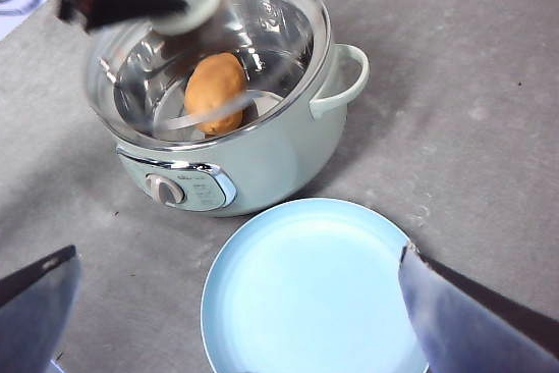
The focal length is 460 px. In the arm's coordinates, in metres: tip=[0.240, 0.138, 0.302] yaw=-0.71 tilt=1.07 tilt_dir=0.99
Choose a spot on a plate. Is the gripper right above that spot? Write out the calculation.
Plate: at (315, 304)
Spot straight below the gripper: below the image
Offset right in the image ≈ 0.007 m
Offset up in the image ≈ 0.099 m
Image right, in the arm's axes = (cos(yaw), sin(yaw)) = (cos(-0.71), sin(-0.71)) = (0.758, -0.652)
Image up, in the arm's axes = (-sin(yaw), cos(yaw)) = (0.652, 0.758)
Move = offset right · image right + offset up · image up = 0.007 · (0.758, -0.652) + 0.099 · (0.652, 0.758) = (0.070, 0.070) m
Goal = tip + move = (0.240, 0.138) + (0.070, 0.070) = (0.310, 0.208) m
Length of the move = √(0.070² + 0.070²) = 0.099 m
Lined up (within 0.02 m)? 0.099 ≥ 0.02, so no
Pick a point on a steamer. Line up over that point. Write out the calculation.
Steamer: at (243, 146)
Spot straight below the gripper: below the image
Offset right in the image ≈ -0.034 m
Offset up in the image ≈ 0.190 m
Image right, in the arm's axes = (cos(yaw), sin(yaw)) = (cos(-0.71), sin(-0.71)) = (0.758, -0.652)
Image up, in the arm's axes = (-sin(yaw), cos(yaw)) = (0.652, 0.758)
Move = offset right · image right + offset up · image up = -0.034 · (0.758, -0.652) + 0.190 · (0.652, 0.758) = (0.098, 0.166) m
Goal = tip + move = (0.240, 0.138) + (0.098, 0.166) = (0.338, 0.304) m
Length of the move = √(0.098² + 0.166²) = 0.193 m
Already lined up (within 0.02 m)? 0.193 ≥ 0.02, so no
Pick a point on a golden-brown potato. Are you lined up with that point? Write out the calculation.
Golden-brown potato: at (215, 90)
Spot straight below the gripper: below the image
Offset right in the image ≈ -0.066 m
Offset up in the image ≈ 0.286 m
Image right, in the arm's axes = (cos(yaw), sin(yaw)) = (cos(-0.71), sin(-0.71)) = (0.758, -0.652)
Image up, in the arm's axes = (-sin(yaw), cos(yaw)) = (0.652, 0.758)
Move = offset right · image right + offset up · image up = -0.066 · (0.758, -0.652) + 0.286 · (0.652, 0.758) = (0.136, 0.260) m
Goal = tip + move = (0.240, 0.138) + (0.136, 0.260) = (0.376, 0.398) m
Length of the move = √(0.136² + 0.260²) = 0.293 m
Lined up (within 0.02 m)? 0.293 ≥ 0.02, so no
